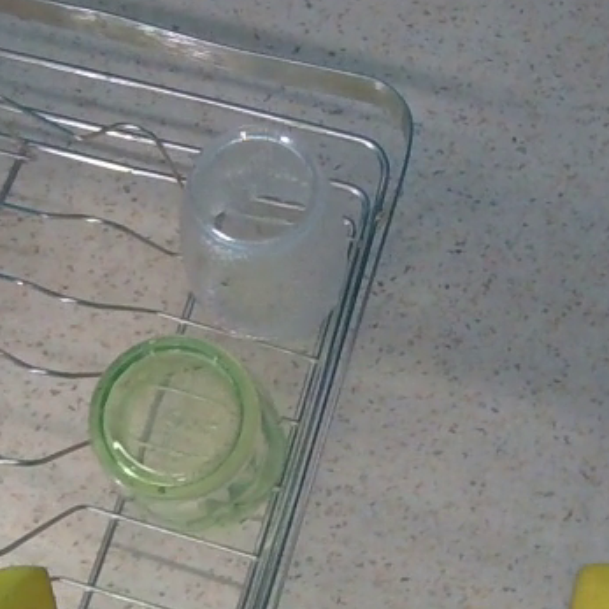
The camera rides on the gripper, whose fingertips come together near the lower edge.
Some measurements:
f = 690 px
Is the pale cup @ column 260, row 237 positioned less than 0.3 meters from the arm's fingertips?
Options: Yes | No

Yes

